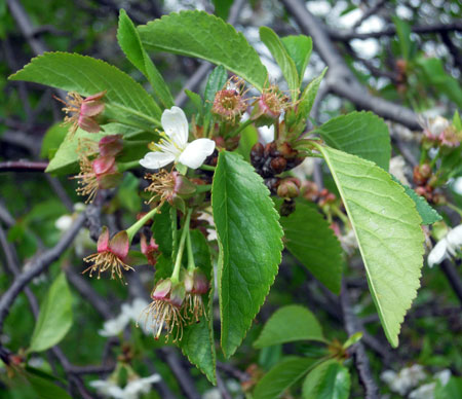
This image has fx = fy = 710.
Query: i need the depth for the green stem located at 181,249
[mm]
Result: 209mm
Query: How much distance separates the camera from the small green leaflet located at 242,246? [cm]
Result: 19.8cm
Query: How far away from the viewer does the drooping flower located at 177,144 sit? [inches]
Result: 8.5in
